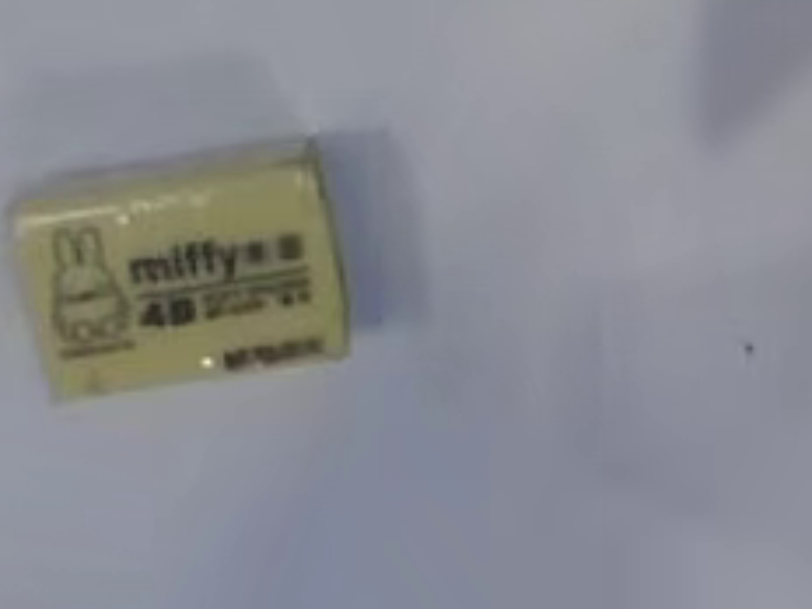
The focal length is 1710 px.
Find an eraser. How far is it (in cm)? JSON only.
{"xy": [183, 271], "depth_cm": 17.6}
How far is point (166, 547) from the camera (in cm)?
20.0
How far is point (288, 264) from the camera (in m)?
0.18
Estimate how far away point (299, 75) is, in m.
0.18
